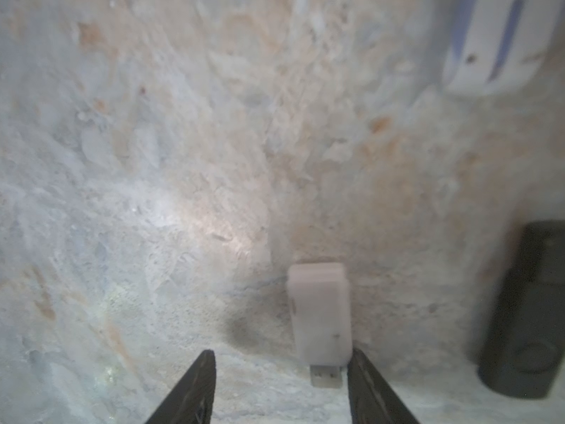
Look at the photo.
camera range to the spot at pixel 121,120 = 86mm
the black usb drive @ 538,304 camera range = 68mm
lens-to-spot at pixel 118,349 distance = 119mm
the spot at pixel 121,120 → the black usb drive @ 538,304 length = 143mm
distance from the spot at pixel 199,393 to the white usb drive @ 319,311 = 44mm
